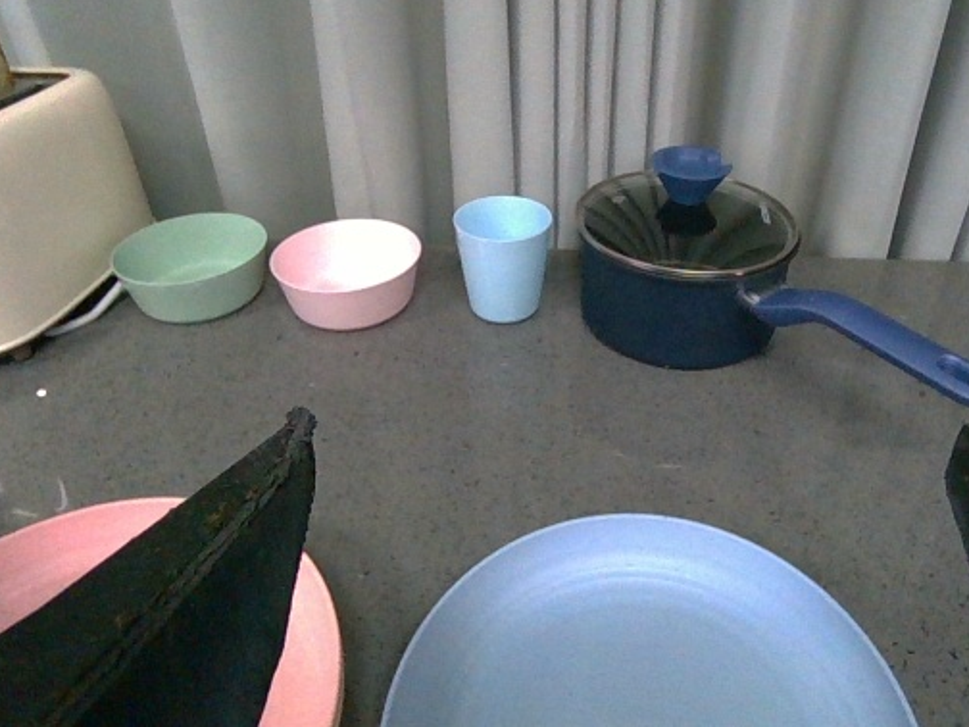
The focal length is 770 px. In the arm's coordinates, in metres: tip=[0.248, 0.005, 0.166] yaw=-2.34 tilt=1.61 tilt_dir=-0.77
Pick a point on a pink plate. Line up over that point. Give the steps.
Pink plate: pixel (8, 577)
Going straight down, the gripper lands: below the image
Error right in the image ≈ -0.279 m
Error up in the image ≈ 0.176 m
Image right, in the arm's axes = (cos(yaw), sin(yaw)) = (cos(-2.34), sin(-2.34)) = (-0.696, -0.718)
Image up, in the arm's axes = (-sin(yaw), cos(yaw)) = (0.718, -0.696)
Move = error right × image right + error up × image up = -0.279 × (-0.696, -0.718) + 0.176 × (0.718, -0.696) = (0.321, 0.078) m
Target = tip + move = (0.248, 0.005) + (0.321, 0.078) = (0.569, 0.083) m
Length of the move = √(0.321² + 0.078²) = 0.330 m
Lined up already (within 0.02 m)? 0.330 ≥ 0.02, so no
